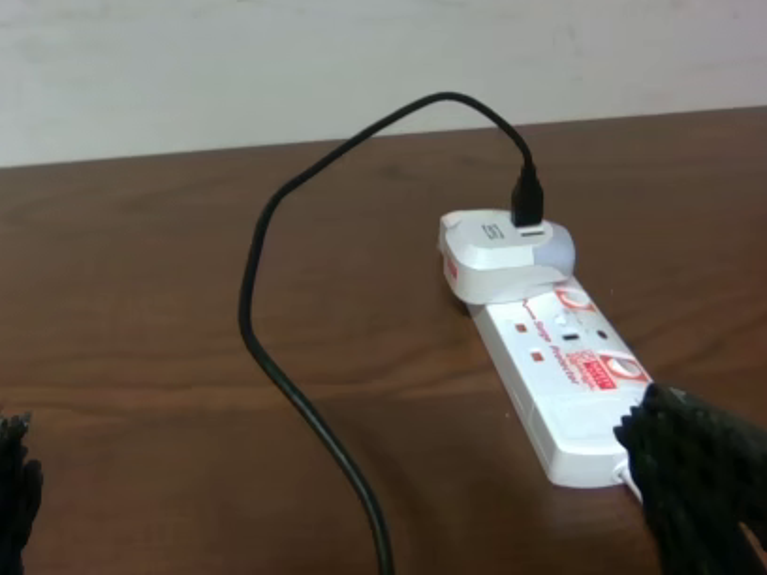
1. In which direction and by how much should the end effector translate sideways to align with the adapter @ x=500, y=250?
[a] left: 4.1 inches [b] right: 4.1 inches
[b]
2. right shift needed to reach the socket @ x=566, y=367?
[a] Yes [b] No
[a]
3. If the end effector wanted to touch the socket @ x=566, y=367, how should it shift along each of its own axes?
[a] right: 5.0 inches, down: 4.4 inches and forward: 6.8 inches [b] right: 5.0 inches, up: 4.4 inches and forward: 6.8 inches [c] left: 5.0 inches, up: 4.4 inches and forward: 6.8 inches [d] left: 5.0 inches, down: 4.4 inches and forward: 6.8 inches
[a]
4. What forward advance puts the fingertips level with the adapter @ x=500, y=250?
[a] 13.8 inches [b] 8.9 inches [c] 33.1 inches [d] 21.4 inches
[b]
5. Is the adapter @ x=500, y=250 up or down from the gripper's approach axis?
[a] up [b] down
[b]
